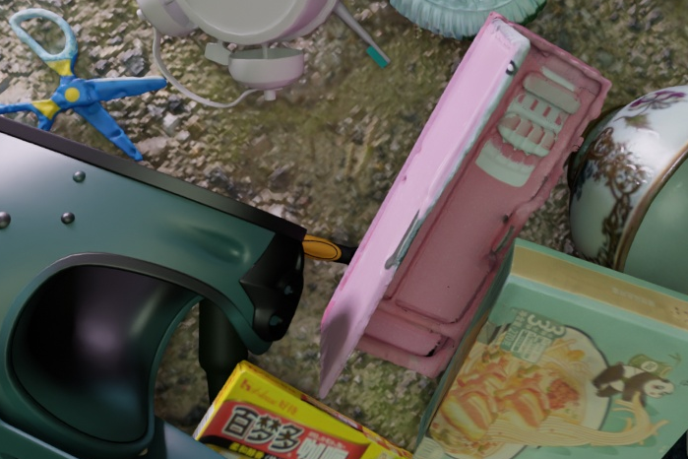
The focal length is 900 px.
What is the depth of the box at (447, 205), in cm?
53.7
